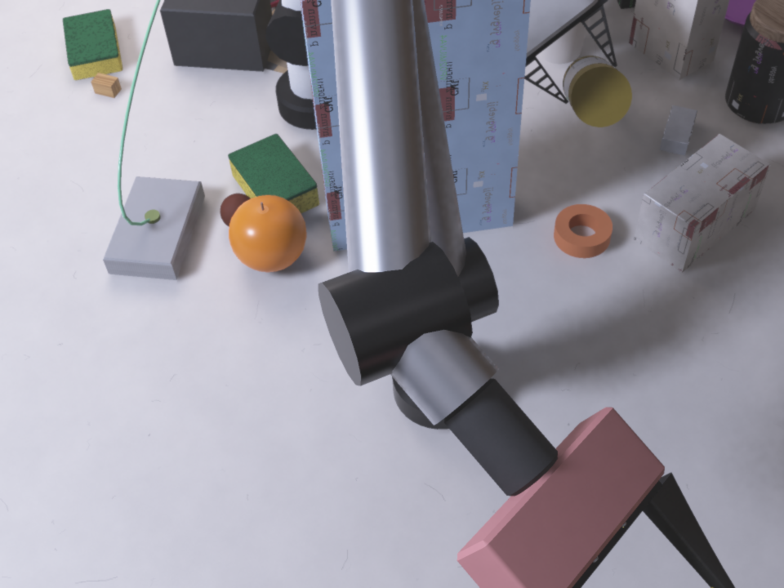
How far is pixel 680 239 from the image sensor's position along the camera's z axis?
1.072 m

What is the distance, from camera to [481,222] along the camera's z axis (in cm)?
113.7

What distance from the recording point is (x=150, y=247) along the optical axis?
3.652 feet

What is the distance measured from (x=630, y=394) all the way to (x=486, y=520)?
19.4 centimetres

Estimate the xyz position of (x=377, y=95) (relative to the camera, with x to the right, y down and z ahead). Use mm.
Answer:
(-9, -126, 665)

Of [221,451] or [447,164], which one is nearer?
[447,164]

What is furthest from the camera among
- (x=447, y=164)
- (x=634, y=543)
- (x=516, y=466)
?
(x=634, y=543)

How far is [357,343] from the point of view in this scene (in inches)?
24.81

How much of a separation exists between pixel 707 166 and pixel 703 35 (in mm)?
234

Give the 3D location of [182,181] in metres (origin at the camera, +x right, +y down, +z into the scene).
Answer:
(-0.233, -0.125, 1.171)

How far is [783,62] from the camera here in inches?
45.37

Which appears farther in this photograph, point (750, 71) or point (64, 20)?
point (64, 20)

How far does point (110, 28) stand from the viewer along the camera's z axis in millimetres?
1342

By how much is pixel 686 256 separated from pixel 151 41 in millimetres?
738

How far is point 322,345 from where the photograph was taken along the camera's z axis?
3.488ft

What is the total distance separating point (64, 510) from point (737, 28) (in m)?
0.987

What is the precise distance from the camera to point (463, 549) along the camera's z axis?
62.8 cm
